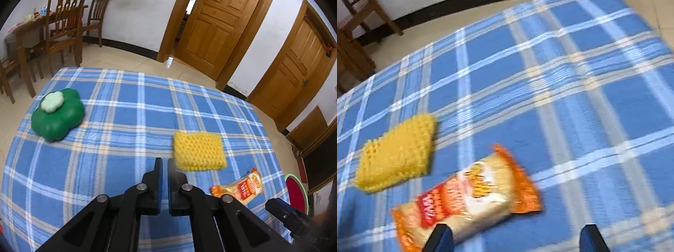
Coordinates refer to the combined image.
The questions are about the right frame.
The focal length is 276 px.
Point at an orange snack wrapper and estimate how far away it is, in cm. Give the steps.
Pixel: (467, 205)
Edges: (452, 175), (474, 233)
Span in pixels = sqrt((474 - 452)**2 + (233 - 175)**2) = 62 px
Actual span ~ 3.8 cm
Depth = focal length * actual span / span in pixels = 276 * 3.8 / 62 = 16.9 cm
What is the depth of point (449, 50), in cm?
30.6
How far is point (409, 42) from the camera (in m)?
1.78
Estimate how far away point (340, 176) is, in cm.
25.7
